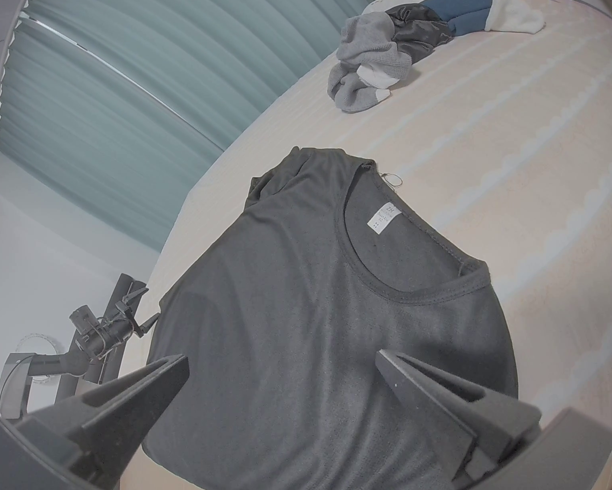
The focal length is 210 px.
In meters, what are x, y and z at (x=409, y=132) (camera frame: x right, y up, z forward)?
(0.136, 0.143, 0.238)

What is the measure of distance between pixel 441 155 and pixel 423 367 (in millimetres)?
211

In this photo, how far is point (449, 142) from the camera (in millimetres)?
193

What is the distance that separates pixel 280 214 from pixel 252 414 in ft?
0.883

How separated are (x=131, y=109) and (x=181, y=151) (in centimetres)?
55.9

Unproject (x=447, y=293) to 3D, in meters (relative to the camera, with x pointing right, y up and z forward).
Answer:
(0.101, -0.033, 0.132)

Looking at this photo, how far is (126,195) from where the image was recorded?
1.660 metres

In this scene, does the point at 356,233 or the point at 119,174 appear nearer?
the point at 356,233

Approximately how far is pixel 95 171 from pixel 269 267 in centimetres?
243.5

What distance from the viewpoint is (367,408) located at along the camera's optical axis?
122 millimetres

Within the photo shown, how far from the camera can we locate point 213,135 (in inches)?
55.84

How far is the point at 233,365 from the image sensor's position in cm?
22.5

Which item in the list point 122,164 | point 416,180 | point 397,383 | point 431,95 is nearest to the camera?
point 397,383

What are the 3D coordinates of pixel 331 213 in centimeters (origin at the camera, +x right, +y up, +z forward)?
(3.1, 3.7, 24.5)

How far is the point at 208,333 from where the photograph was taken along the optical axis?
290 millimetres

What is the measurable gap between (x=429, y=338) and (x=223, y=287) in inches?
11.94

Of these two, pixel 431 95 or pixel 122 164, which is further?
pixel 122 164

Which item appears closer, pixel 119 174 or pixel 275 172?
pixel 275 172

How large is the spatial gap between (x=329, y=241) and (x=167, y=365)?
0.189m

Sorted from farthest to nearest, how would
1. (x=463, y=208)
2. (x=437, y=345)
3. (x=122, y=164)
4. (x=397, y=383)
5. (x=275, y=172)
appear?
1. (x=122, y=164)
2. (x=275, y=172)
3. (x=463, y=208)
4. (x=437, y=345)
5. (x=397, y=383)

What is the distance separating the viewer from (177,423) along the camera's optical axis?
0.225 m

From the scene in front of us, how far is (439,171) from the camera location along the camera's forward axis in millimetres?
187

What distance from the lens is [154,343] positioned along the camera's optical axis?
0.401 m
